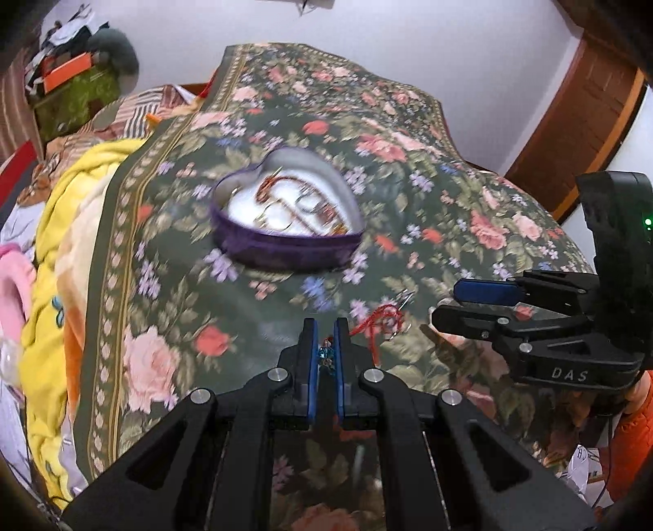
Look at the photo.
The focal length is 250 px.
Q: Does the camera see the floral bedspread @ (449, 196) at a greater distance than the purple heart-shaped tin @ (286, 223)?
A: Yes.
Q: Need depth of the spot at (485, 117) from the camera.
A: Approximately 141 centimetres.
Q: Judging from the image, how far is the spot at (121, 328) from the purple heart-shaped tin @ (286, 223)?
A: Approximately 14 centimetres.
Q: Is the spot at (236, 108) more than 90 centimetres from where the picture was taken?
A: No.
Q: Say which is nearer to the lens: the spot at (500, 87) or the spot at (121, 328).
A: The spot at (121, 328).
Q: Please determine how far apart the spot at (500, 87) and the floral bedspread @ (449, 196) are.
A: Approximately 191 centimetres.
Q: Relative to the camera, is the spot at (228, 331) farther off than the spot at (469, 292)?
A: No.
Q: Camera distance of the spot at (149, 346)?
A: Approximately 12 centimetres.
